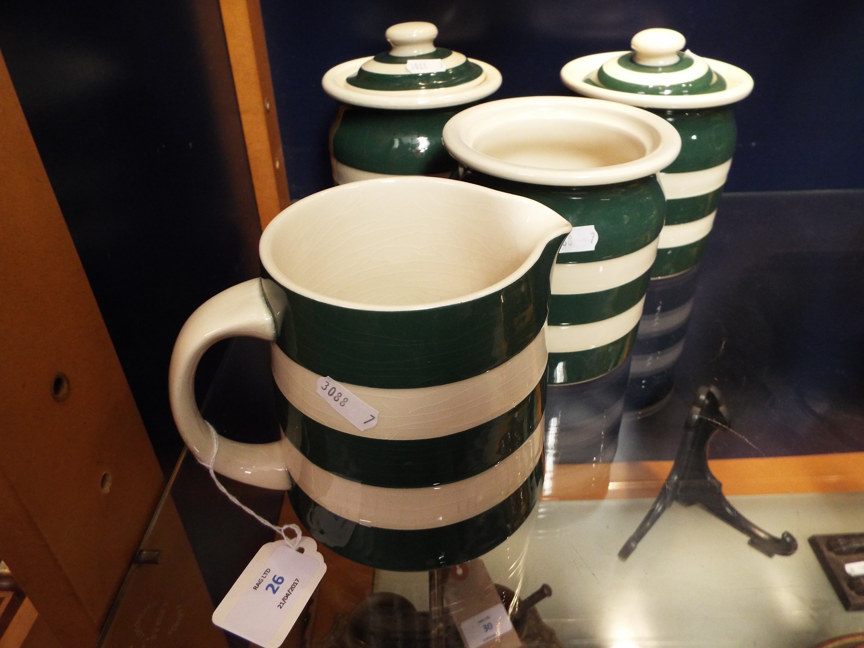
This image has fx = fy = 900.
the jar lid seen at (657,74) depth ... 55.8 centimeters
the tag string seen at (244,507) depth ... 44.1 centimeters
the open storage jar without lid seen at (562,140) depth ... 53.4 centimeters
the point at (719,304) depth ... 61.4 centimeters
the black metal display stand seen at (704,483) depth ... 47.9 centimeters
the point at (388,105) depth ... 53.4 centimeters
